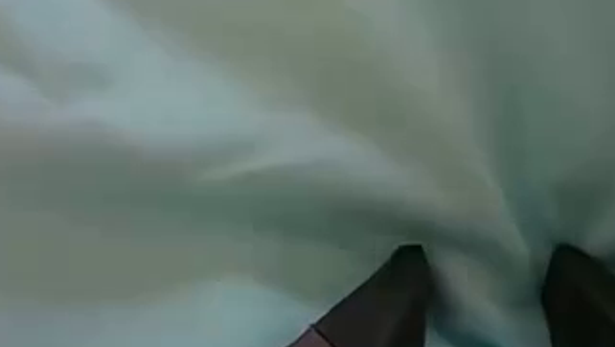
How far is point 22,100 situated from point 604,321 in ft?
0.325

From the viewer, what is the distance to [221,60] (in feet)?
0.367

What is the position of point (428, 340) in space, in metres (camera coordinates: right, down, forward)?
(0.021, 0.029, 0.106)

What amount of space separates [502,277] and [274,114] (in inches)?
1.90

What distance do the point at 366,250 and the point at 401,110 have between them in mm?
25

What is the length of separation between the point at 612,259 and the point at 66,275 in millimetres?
95

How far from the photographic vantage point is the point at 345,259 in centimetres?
10.9

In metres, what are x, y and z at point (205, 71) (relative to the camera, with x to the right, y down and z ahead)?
(-0.017, -0.018, 0.112)

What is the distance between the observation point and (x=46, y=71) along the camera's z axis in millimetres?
114

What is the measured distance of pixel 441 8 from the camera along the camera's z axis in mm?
104

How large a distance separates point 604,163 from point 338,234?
47 millimetres

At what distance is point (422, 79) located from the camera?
4.09 inches

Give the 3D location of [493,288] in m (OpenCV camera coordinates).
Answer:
(0.032, 0.020, 0.103)

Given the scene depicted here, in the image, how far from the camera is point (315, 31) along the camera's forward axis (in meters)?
0.107

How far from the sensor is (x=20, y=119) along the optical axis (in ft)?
0.370

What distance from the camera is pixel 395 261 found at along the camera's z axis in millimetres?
98

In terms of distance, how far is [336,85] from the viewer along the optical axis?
0.351 ft

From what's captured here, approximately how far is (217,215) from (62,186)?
0.027m
